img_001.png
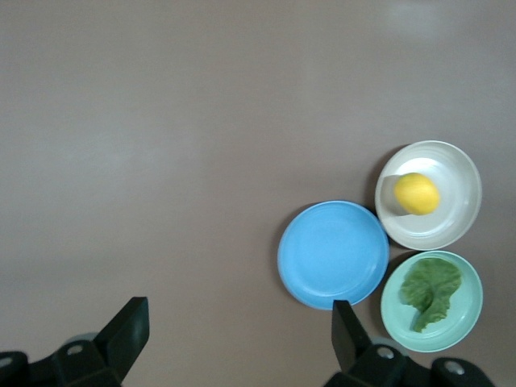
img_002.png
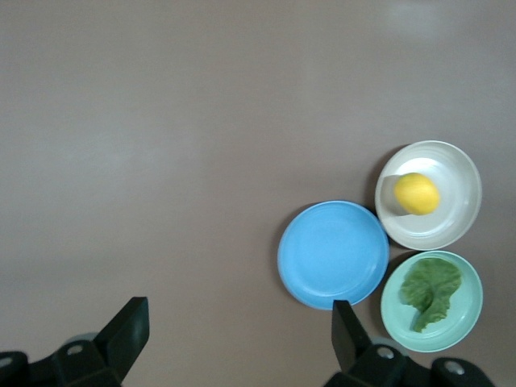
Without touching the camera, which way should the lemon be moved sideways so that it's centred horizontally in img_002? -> left
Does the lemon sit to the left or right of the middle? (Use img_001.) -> right
